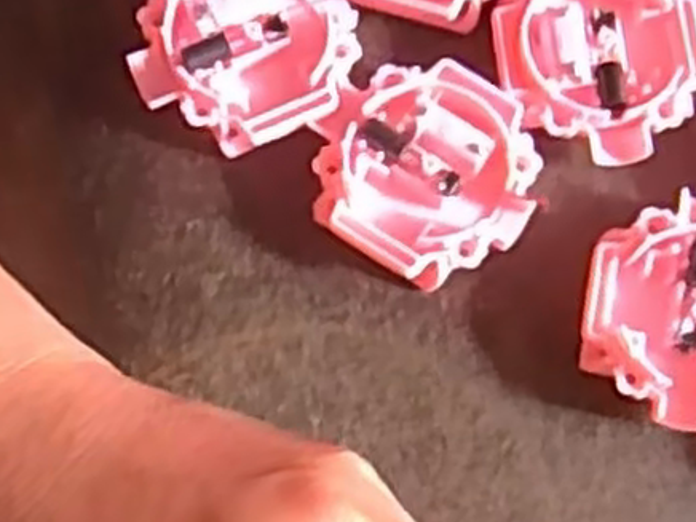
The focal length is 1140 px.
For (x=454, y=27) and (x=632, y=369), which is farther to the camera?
(x=454, y=27)

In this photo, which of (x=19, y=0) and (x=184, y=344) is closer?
(x=184, y=344)

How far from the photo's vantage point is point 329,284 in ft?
0.919

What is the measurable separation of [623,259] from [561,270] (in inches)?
0.68

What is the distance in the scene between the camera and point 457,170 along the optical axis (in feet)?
0.906

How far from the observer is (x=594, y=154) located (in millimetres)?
286

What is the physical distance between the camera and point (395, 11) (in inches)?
11.69

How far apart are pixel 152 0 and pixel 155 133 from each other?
0.032m

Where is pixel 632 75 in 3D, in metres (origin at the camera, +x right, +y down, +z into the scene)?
(0.071, -0.046, 0.284)

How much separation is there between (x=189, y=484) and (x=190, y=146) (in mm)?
109

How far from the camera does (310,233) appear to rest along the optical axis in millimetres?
282

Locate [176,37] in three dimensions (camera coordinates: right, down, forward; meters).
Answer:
(-0.042, -0.055, 0.282)

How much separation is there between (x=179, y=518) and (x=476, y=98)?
0.134 m

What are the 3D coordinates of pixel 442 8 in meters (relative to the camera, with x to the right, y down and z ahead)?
(0.024, -0.064, 0.291)

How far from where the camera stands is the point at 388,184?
278 millimetres

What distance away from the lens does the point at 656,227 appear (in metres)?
0.275

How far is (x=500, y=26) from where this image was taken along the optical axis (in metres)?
0.291

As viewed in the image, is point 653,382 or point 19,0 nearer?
point 653,382

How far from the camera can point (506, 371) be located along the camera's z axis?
0.911ft
